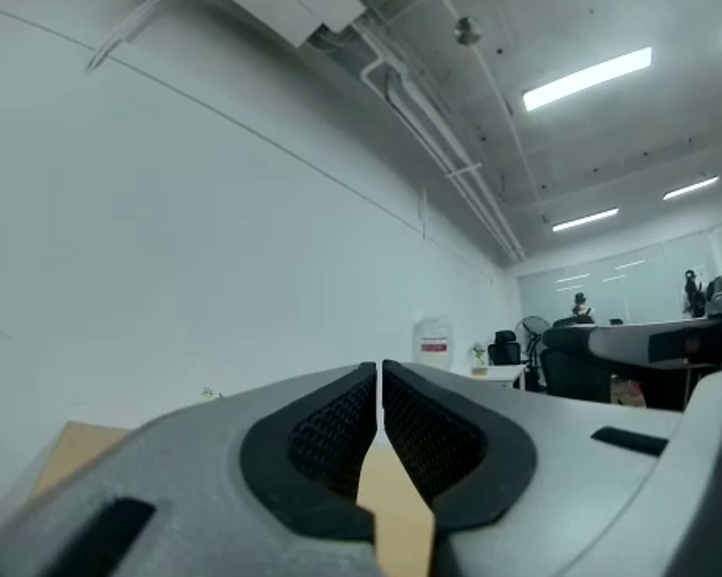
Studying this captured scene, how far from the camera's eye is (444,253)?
2500 millimetres

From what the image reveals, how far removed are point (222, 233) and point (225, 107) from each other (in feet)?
2.27

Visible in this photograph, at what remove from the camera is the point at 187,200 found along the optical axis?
2.646 ft

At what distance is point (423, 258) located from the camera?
7.028ft

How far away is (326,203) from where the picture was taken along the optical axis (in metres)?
1.36

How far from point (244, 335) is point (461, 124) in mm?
2742

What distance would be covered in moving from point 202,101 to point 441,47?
2.20 m

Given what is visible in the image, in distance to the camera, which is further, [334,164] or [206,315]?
[334,164]

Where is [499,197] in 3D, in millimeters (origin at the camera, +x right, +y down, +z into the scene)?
(2237, -1407, 3281)

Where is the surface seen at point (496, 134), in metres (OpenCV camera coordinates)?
(1.907, -2.094, 2.581)

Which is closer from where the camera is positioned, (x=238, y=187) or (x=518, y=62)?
(x=238, y=187)

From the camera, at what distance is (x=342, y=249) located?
141.5 centimetres

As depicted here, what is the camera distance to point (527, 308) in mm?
4334

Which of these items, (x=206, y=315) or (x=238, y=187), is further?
(x=238, y=187)

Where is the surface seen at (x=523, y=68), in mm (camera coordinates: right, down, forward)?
(1716, -2230, 1509)

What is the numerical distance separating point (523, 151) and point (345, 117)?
6.266 feet

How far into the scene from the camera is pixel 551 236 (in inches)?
161.38

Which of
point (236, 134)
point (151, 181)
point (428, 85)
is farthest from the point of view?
point (428, 85)

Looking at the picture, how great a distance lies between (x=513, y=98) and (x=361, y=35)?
7.004 feet

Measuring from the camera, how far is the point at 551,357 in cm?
142.0

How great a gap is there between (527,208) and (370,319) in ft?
14.30

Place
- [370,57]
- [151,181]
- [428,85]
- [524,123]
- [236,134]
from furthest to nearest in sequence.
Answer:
1. [524,123]
2. [428,85]
3. [370,57]
4. [236,134]
5. [151,181]

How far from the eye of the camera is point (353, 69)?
152.3cm
